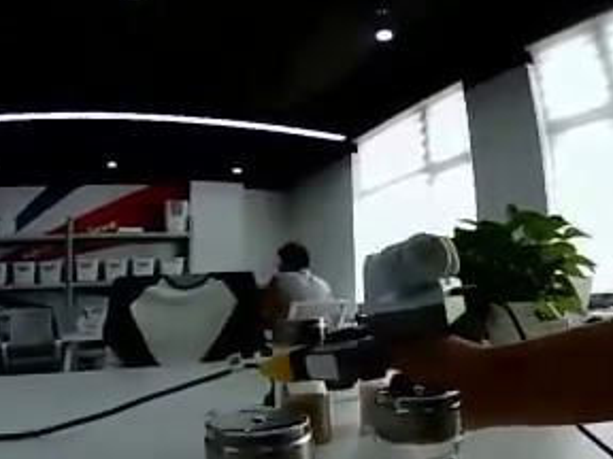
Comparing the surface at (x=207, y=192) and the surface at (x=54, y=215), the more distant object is the surface at (x=207, y=192).
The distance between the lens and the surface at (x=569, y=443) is 0.32 meters.
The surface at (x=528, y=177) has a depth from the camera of 2.67 meters.
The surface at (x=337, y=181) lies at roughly 4.90 meters from the camera.
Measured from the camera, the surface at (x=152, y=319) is 1.20 meters away.
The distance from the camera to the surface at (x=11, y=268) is 4.20 meters.
